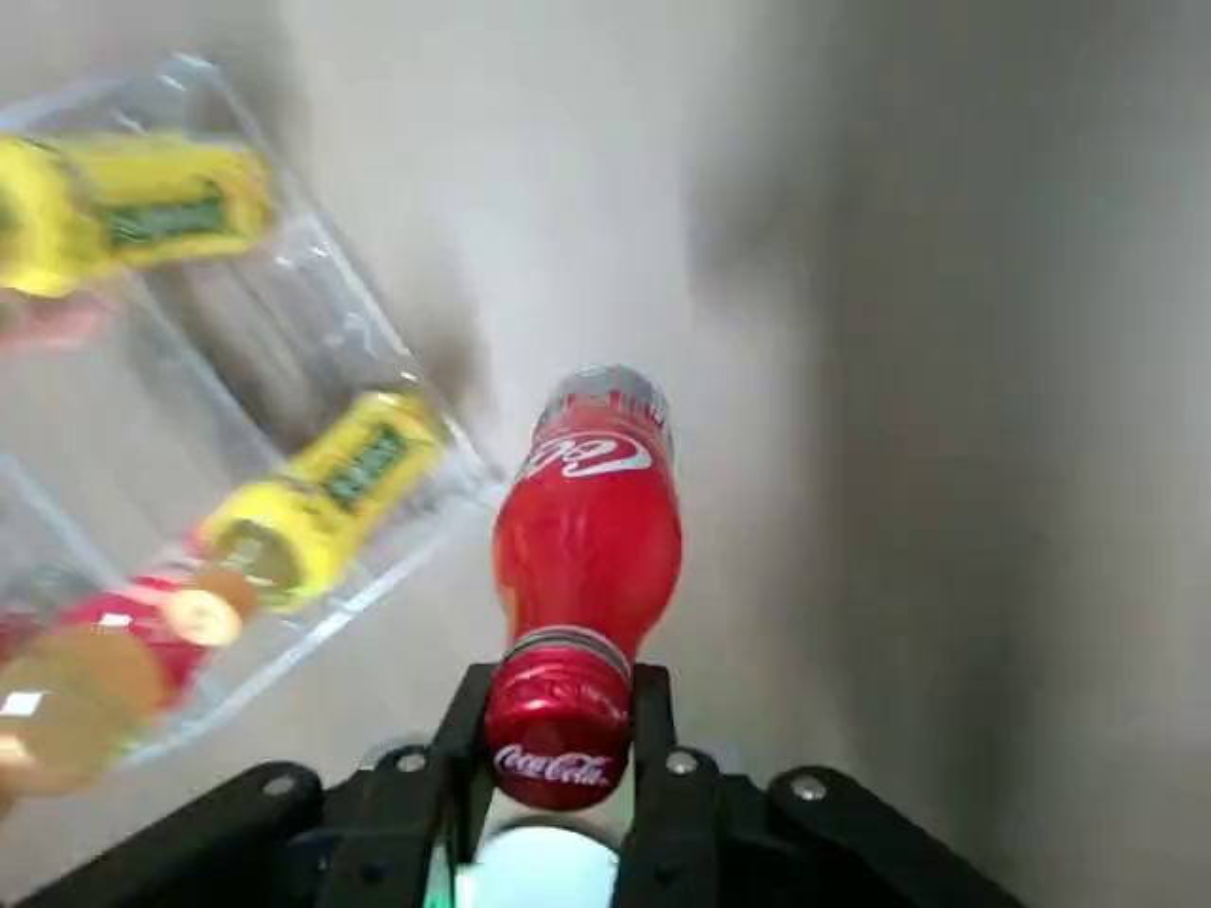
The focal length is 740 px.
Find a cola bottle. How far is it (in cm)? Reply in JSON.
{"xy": [587, 543], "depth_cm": 16.0}
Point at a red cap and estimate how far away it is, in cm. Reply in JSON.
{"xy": [557, 723], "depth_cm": 12.2}
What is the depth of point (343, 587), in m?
0.566
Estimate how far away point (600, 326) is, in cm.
45.0
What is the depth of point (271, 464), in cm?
52.5
